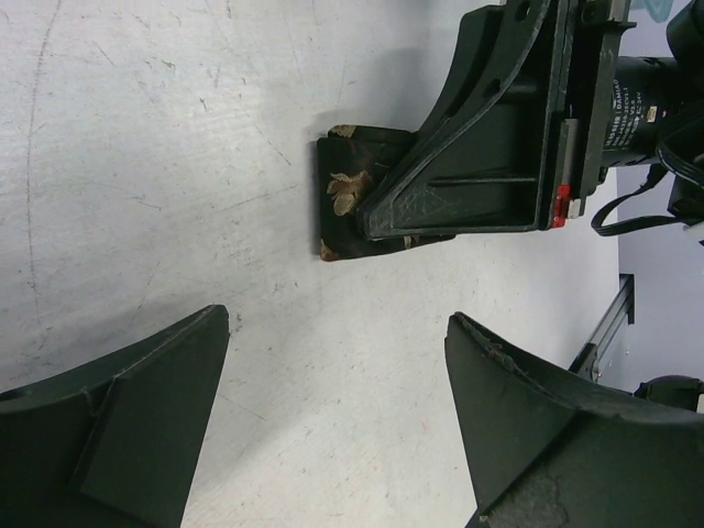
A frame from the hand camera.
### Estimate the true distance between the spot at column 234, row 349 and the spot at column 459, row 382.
About 104mm

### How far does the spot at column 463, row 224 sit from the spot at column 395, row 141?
About 54mm

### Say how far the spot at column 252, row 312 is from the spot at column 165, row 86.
About 99mm

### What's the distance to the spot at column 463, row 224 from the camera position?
About 201mm

